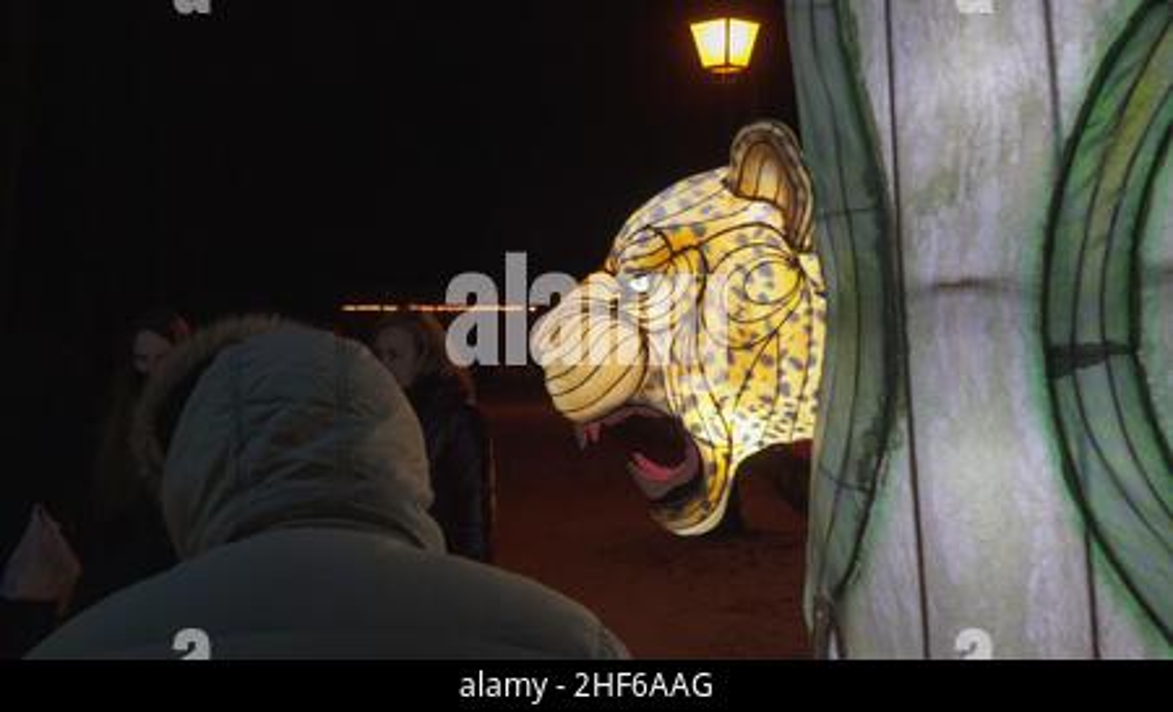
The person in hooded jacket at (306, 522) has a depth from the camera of one hundred ninety-three centimetres.
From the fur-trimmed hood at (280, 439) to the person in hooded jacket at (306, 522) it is eleven centimetres.
